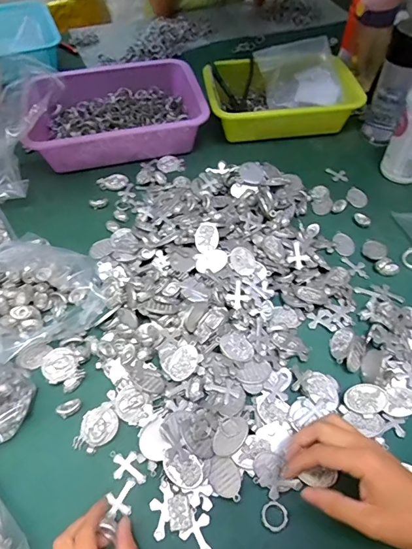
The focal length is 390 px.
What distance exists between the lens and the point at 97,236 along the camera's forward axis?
57.7cm

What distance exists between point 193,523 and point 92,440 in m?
0.127

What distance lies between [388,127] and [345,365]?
1.596ft

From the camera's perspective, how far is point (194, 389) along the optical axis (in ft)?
1.375

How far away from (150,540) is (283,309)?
285 mm

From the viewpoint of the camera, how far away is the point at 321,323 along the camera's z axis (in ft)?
1.571

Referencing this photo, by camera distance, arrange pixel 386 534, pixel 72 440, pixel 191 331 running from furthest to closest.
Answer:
pixel 191 331 → pixel 72 440 → pixel 386 534

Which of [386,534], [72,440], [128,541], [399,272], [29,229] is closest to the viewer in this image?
[386,534]

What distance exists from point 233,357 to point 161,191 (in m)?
0.308

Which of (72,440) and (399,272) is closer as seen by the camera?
(72,440)

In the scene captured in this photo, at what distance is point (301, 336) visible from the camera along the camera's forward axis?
0.474 meters

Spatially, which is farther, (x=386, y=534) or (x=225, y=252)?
(x=225, y=252)

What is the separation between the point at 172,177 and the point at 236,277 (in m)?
0.262

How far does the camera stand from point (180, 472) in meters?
0.369

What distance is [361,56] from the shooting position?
2.642 feet

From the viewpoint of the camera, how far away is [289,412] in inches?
16.01

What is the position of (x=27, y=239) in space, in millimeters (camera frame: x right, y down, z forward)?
(-261, -51, 568)

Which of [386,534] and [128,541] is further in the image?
[128,541]

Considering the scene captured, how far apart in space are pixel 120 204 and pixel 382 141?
0.486 metres

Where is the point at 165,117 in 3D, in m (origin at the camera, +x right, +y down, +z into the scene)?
(-0.074, -0.284, 0.703)

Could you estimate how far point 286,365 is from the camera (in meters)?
0.443

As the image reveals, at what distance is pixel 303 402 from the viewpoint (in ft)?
1.338

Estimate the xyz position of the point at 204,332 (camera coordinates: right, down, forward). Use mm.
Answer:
(-2, 70, 461)
